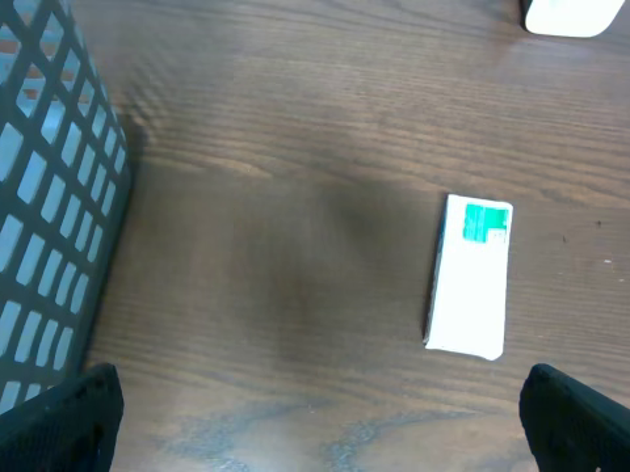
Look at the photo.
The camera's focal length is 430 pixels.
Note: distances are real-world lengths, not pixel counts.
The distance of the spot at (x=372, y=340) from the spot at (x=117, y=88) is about 33.4 cm.
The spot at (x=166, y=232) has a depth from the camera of 35.2 cm.
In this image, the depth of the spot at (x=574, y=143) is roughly 39.6 cm.
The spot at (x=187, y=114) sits 40.0 cm from the camera.
